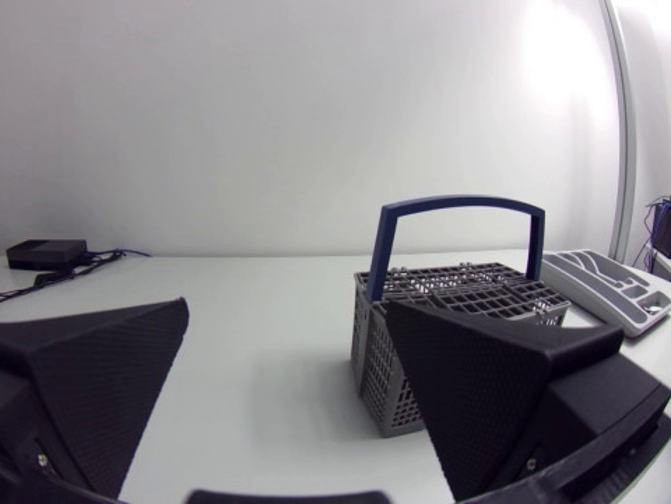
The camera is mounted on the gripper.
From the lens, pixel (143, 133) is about 26 in away.
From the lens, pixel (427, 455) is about 10 in away.
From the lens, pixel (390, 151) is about 31 in away.
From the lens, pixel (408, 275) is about 14 in away.
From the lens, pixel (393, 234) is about 11 in away.
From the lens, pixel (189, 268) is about 27 in away.
